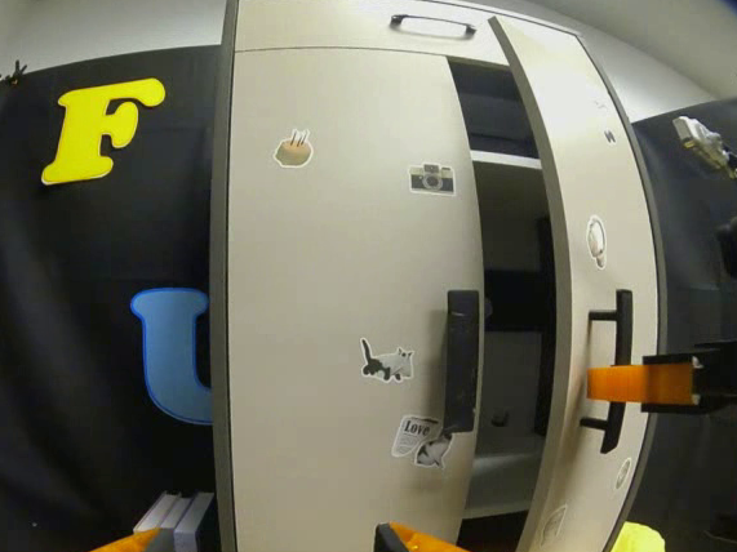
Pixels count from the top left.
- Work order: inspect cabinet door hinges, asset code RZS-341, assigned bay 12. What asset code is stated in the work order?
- The asset code stated in the work order is RZS-341.
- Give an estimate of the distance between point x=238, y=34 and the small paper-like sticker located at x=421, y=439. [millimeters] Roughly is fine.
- approx 589 millimetres
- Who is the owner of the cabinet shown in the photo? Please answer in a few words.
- The photo cannot tell this.
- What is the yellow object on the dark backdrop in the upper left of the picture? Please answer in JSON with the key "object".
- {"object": "letter F"}
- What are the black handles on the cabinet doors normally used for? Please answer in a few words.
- Opening and closing the doors.
